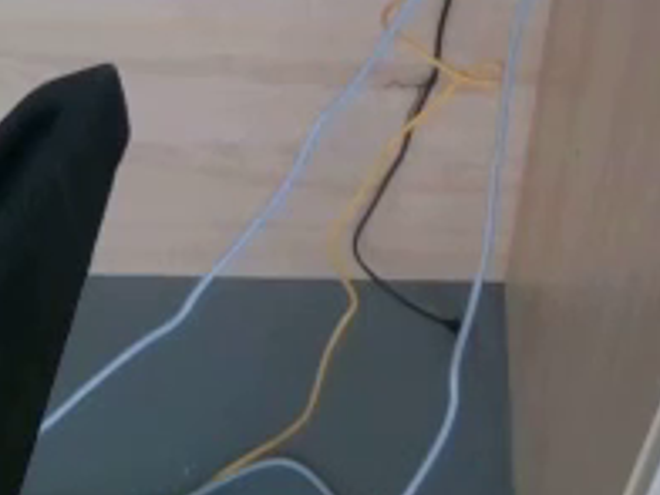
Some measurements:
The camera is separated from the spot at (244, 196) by 112.7 centimetres.
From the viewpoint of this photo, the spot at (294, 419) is 111.9 centimetres away.
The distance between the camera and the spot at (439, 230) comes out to 113.1 centimetres.
